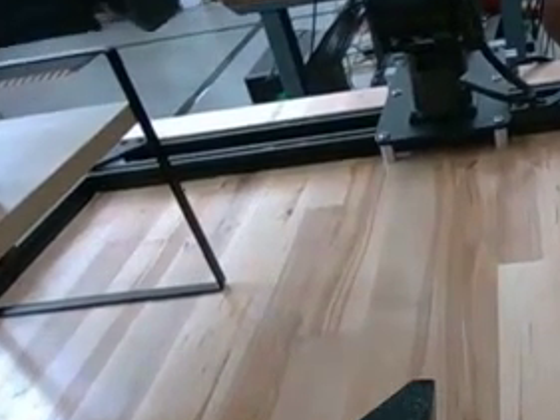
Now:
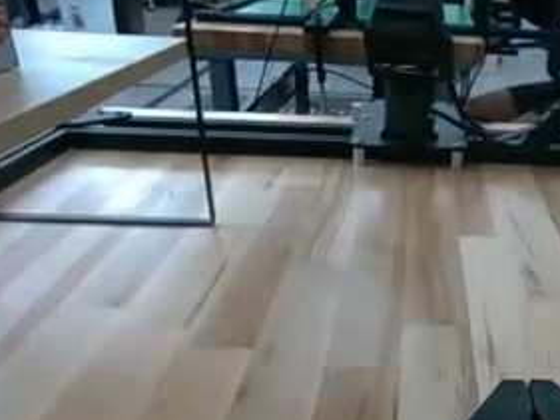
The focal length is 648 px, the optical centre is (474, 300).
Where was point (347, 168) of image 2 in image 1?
[376, 170]
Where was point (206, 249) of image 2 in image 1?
[212, 330]
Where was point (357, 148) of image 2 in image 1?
[384, 145]
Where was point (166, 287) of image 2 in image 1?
[165, 398]
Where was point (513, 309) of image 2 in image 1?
[556, 388]
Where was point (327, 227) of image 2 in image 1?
[345, 273]
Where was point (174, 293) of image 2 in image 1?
[171, 408]
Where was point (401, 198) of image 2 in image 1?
[434, 207]
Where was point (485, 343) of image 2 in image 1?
out of view
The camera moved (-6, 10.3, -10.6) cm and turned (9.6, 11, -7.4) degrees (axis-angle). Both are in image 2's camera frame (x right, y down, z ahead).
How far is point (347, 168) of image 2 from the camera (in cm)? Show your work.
Match in image 1: (376, 170)
Lens distortion: small
With the camera's turn undone = (376, 170) rotated by (-9.6, -11, 7.4) degrees = (258, 257)
Disparity in x = 258 - 347 = -89 px
Pixels from centre = 258 - 474 = -216 px
Depth = (focal length * move right - pixels from centre * move ahead) / disparity = (648 * (-6) - (-216) * (-10.6)) / (-89) = (-3888 - 2289.6) / (-89) = -6177.6 / (-89) = 69.4 cm
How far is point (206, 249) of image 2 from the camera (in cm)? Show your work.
Match in image 1: (212, 330)
Lens distortion: small
With the camera's turn undone = (212, 330) rotated by (-9.6, -11, 7.4) degrees = (37, 402)
Disparity in x = 37 - 206 = -169 px
Pixels from centre = 37 - 474 = -437 px
Depth = (focal length * move right - pixels from centre * move ahead) / disparity = (648 * (-6) - (-437) * (-10.6)) / (-169) = (-3888 - 4632.2) / (-169) = -8520.2 / (-169) = 50.4 cm
